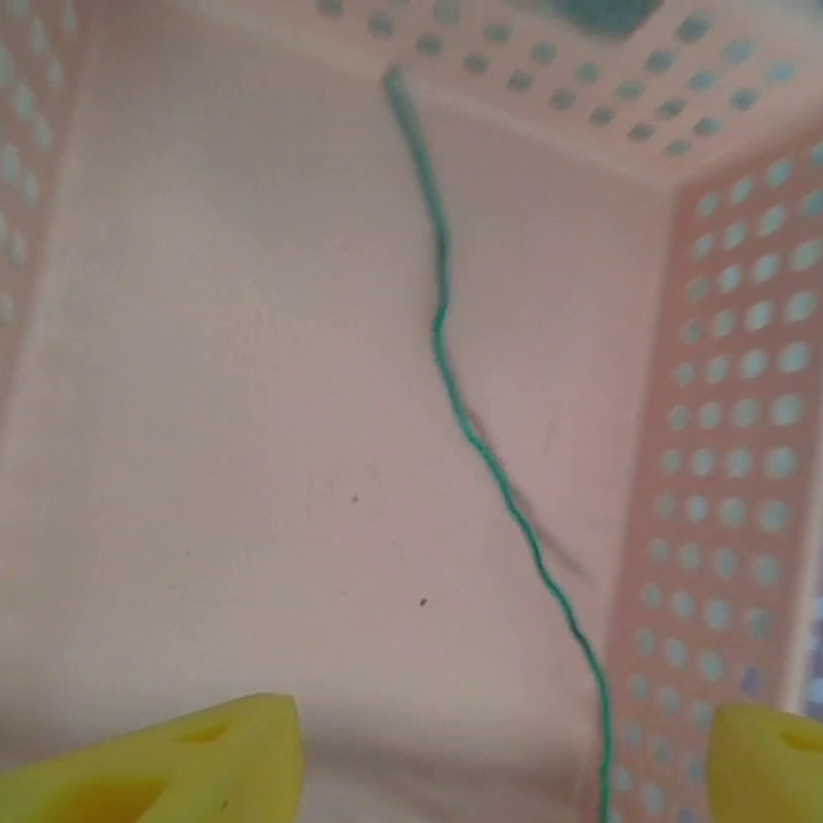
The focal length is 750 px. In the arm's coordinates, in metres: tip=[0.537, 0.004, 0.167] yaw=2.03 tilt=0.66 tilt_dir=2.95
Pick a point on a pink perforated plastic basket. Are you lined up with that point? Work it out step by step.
Pink perforated plastic basket: pixel (166, 237)
Going straight down, the gripper lands at: (302, 600)
Error right in the image ≈ -0.039 m
Error up in the image ≈ 0.103 m
Image right, in the arm's axes = (cos(yaw), sin(yaw)) = (cos(2.03), sin(2.03)) = (-0.443, 0.896)
Image up, in the arm's axes = (-sin(yaw), cos(yaw)) = (-0.896, -0.443)
Move = error right × image right + error up × image up = -0.039 × (-0.443, 0.896) + 0.103 × (-0.896, -0.443) = (-0.075, -0.081) m
New position = tip + move = (0.537, 0.004) + (-0.075, -0.081) = (0.462, -0.077) m
Distance to move = √((-0.075)² + (-0.081)²) = 0.110 m
Lined up (within 0.02 m)? 0.110 ≥ 0.02, so no
